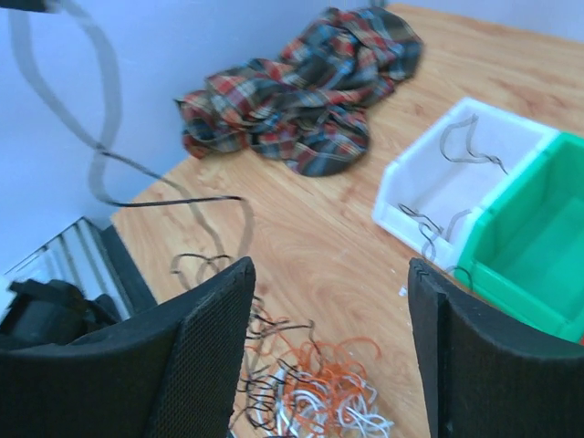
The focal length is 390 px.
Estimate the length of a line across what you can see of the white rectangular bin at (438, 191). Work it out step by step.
Actual span: about 18.5 cm
Edge pixels: (401, 240), (504, 111)
Span in pixels = sqrt((504 - 401)^2 + (240 - 111)^2) = 165 px
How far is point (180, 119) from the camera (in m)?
0.706
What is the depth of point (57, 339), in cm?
38.4
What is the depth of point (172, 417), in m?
0.078
